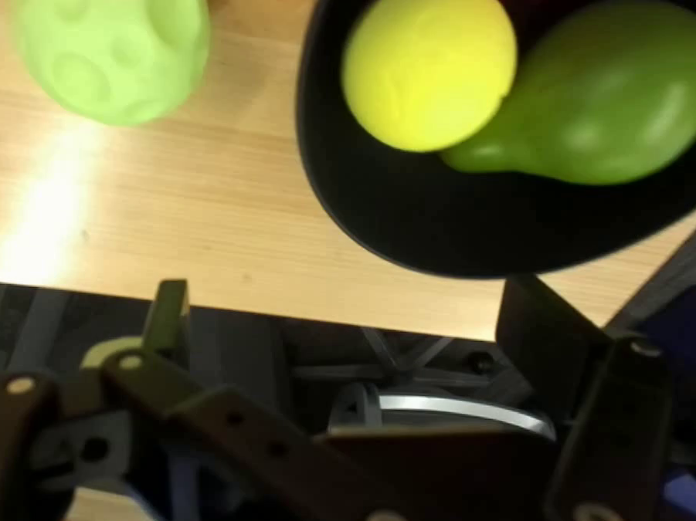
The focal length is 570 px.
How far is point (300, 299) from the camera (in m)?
0.33
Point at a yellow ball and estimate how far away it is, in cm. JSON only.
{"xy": [430, 73], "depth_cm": 17.3}
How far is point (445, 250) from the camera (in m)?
0.22
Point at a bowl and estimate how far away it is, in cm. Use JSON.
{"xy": [480, 232], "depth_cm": 22.8}
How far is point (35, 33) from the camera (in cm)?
17.4
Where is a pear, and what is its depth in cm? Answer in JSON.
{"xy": [608, 101], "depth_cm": 17.4}
